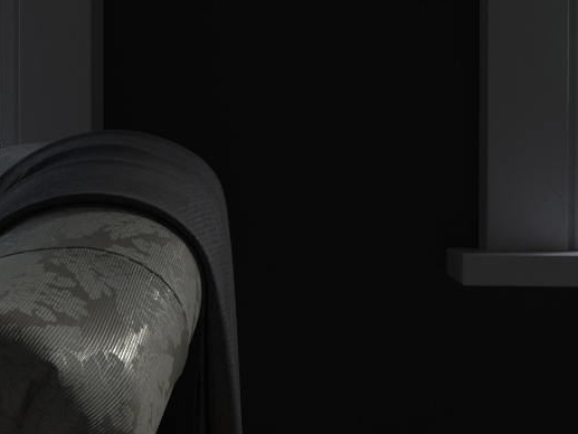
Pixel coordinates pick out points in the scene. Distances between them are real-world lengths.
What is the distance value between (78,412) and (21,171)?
2.43 feet

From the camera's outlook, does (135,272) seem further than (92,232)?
No

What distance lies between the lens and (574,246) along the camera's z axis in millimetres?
2350

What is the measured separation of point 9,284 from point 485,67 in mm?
1670

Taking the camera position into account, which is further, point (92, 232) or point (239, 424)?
point (239, 424)

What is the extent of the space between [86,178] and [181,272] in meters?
0.24

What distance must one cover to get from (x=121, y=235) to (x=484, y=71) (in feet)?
4.88

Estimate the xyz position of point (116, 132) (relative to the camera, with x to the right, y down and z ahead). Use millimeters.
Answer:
(-262, -129, 1493)

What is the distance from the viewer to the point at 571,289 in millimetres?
2455

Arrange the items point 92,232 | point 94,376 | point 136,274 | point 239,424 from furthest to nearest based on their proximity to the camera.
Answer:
point 239,424 > point 92,232 > point 136,274 > point 94,376

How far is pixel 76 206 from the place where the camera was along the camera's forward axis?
1157mm

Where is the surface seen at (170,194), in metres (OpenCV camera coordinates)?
(-0.15, -0.03, 1.21)

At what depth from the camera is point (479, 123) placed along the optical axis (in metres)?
2.46

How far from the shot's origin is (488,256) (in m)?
2.17

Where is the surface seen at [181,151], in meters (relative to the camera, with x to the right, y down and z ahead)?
(-0.16, -0.10, 1.49)

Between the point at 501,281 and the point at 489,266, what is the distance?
1.6 inches

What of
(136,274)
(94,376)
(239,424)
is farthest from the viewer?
(239,424)

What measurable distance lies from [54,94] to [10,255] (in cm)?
140

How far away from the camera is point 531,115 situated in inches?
91.1

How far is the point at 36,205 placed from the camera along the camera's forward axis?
117 cm

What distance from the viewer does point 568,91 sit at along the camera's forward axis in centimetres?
236

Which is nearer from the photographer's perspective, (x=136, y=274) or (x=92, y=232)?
(x=136, y=274)

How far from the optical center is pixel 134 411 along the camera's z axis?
847mm
